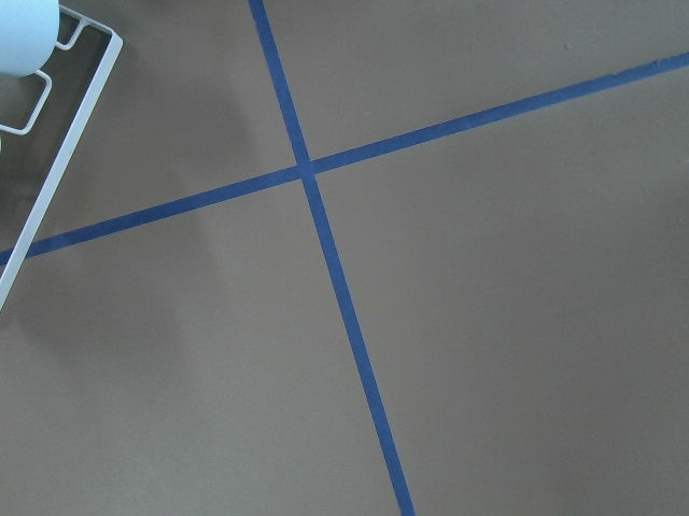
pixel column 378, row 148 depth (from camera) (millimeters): 359
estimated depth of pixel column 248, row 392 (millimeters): 360
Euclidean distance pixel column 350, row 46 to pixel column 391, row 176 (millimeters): 98
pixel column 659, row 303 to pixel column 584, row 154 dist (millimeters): 122
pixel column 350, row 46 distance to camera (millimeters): 359
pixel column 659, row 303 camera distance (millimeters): 364
